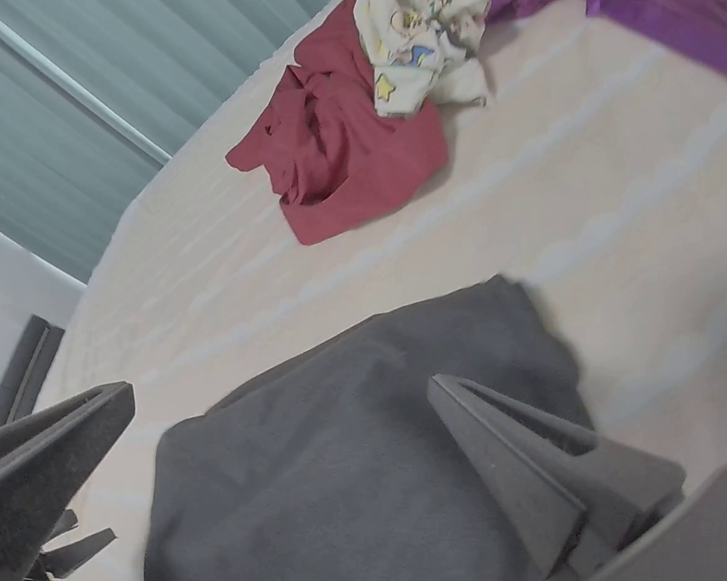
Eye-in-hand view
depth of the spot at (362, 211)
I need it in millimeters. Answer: The camera is 249 mm from the spot at (362, 211).
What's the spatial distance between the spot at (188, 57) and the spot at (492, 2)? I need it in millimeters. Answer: Roughly 1458 mm.
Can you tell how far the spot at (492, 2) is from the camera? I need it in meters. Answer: It's about 0.241 m away.
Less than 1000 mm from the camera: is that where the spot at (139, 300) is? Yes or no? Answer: yes
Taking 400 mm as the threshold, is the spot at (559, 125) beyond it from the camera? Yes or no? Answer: no
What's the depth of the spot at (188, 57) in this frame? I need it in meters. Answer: 1.067 m or so.
